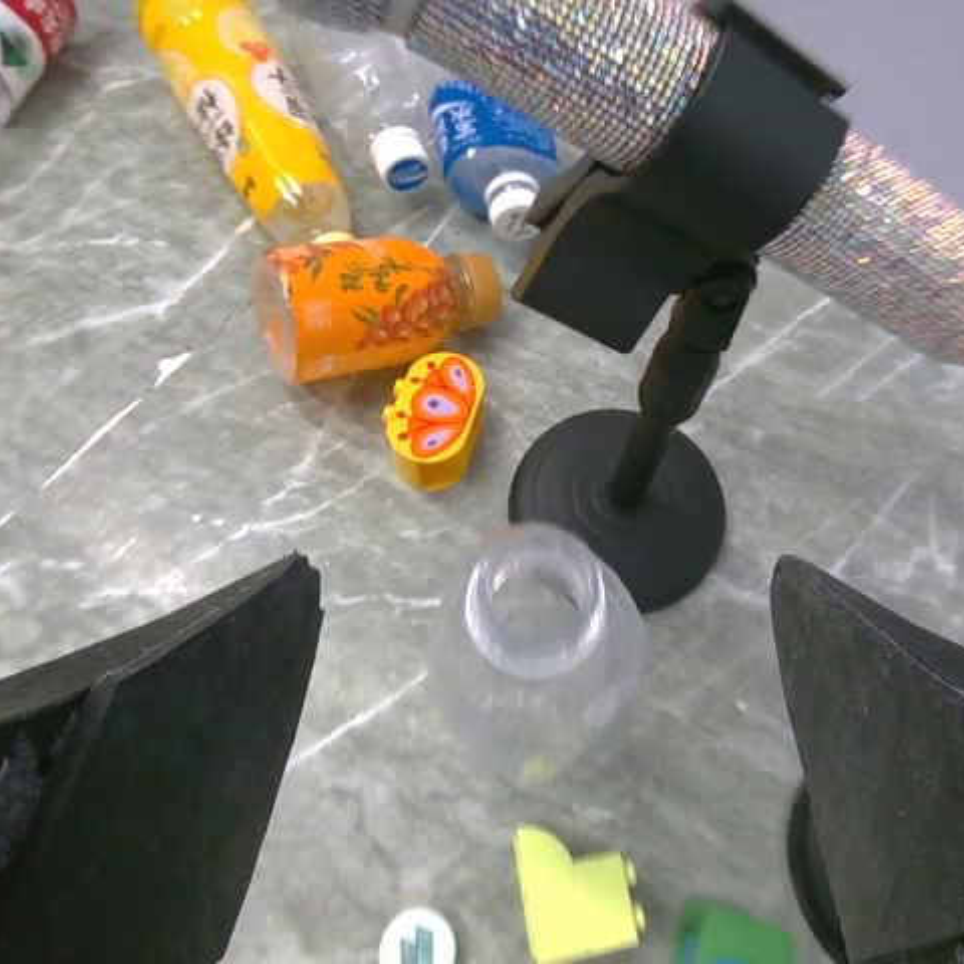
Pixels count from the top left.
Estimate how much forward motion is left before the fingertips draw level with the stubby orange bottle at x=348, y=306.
0.212 metres
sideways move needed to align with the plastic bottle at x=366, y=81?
0.120 metres to the left
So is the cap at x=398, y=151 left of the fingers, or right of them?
Left
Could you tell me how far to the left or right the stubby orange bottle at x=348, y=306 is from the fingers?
0.099 metres to the left
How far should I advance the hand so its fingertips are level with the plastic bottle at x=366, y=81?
0.399 metres
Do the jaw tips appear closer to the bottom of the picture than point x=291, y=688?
No
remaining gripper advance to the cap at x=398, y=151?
0.339 metres
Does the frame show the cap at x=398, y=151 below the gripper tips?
No
